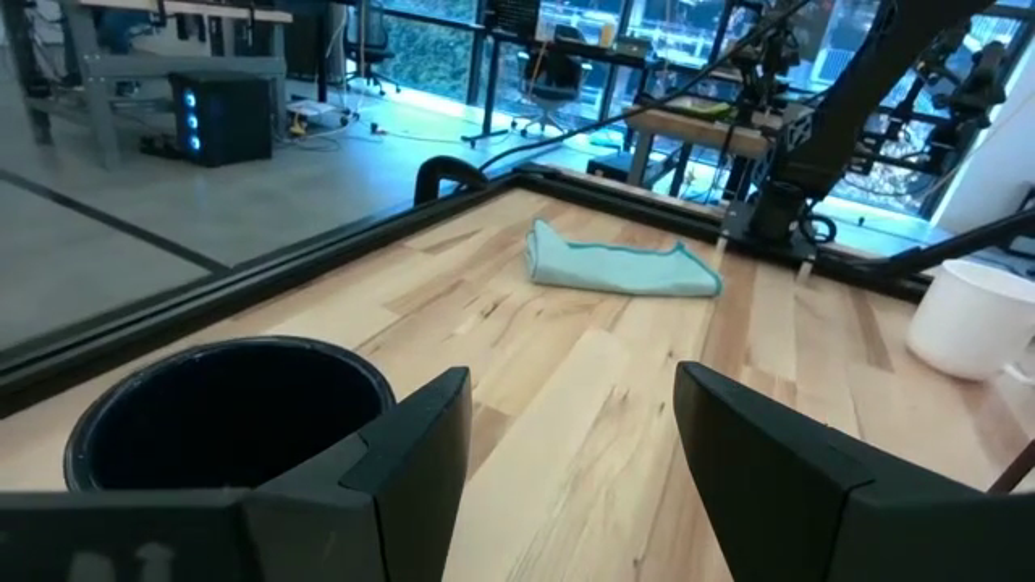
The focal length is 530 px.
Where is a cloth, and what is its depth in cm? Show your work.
Position in the image: (584, 265)
Endpoints: (526, 250), (717, 274)
Apparent size = √((717 − 526)² + (274 − 250)²) = 193 px
Physical size ≈ 21.1 cm
Distance = focal length × physical size ÷ apparent size = 530 × 21.1 ÷ 193 = 57.9 cm
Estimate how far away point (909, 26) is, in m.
0.460
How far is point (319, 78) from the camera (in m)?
3.803
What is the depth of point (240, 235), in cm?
224.5
